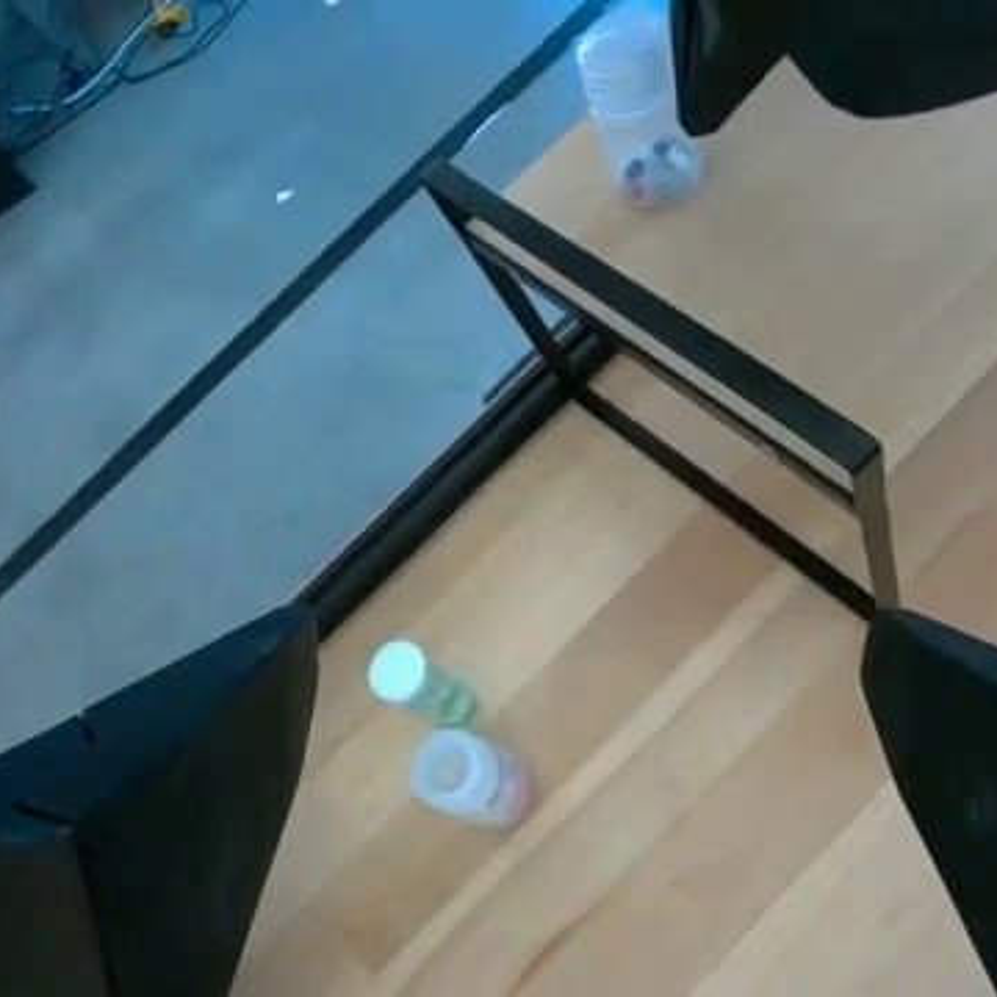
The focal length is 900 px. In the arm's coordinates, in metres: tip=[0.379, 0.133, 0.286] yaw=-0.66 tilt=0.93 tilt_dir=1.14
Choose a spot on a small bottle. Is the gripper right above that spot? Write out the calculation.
Small bottle: at (408, 682)
Spot straight below the gripper: (751, 928)
Offset right in the image: about -0.125 m
Offset up in the image: about 0.093 m
Image right, in the arm's axes = (cos(yaw), sin(yaw)) = (cos(-0.66), sin(-0.66)) = (0.790, -0.613)
Image up, in the arm's axes = (-sin(yaw), cos(yaw)) = (0.613, 0.790)
Move = offset right * image right + offset up * image up = -0.125 * (0.790, -0.613) + 0.093 * (0.613, 0.790) = (-0.042, 0.150) m
Goal = tip + move = (0.379, 0.133) + (-0.042, 0.150) = (0.337, 0.283) m
Length of the move = sqrt((-0.042)^2 + 0.150^2) = 0.156 m
Lined up (within 0.02 m)? 0.156 >= 0.02, so no
